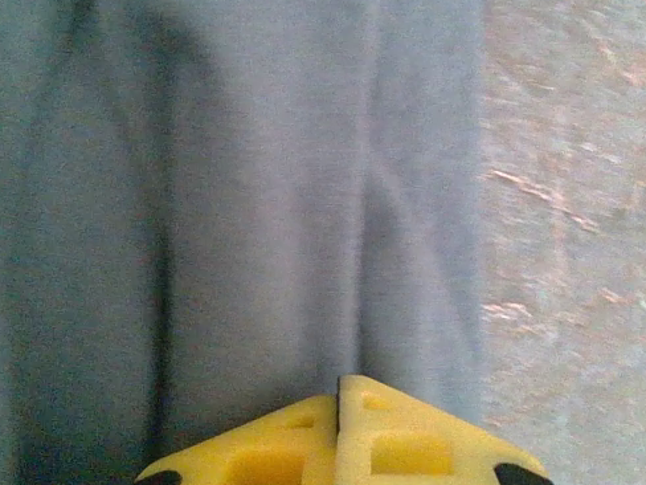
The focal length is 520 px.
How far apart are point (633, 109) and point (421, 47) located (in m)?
0.131

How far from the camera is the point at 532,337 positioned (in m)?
0.166

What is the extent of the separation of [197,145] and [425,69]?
6.9 cm

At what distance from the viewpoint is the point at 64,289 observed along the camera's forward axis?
0.084 m

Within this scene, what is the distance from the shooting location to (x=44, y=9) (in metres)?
0.080

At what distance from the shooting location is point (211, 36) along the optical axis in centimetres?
9.4

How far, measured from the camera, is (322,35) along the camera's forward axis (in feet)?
0.364

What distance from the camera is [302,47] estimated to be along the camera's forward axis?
107 mm

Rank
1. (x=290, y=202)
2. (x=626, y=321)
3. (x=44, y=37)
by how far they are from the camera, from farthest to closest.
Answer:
1. (x=626, y=321)
2. (x=290, y=202)
3. (x=44, y=37)

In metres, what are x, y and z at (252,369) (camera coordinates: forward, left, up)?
(0.099, 0.013, -0.024)

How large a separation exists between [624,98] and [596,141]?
32 millimetres

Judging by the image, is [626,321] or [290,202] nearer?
[290,202]

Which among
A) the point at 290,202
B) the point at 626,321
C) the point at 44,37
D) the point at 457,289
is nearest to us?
the point at 44,37

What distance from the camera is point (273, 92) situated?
10.2cm

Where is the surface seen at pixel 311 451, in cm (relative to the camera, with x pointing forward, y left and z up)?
(7.1, 0.1, -2.8)

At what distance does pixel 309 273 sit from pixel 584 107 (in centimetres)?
13.8

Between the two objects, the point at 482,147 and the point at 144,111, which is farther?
the point at 482,147

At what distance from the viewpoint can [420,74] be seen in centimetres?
13.2

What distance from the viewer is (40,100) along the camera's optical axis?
80 mm

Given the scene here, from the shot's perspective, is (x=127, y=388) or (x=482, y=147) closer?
(x=127, y=388)

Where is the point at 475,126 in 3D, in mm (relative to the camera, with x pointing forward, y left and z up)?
(145, -43, 33)

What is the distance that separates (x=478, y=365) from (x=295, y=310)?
0.225ft

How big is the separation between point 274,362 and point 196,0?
0.069 meters
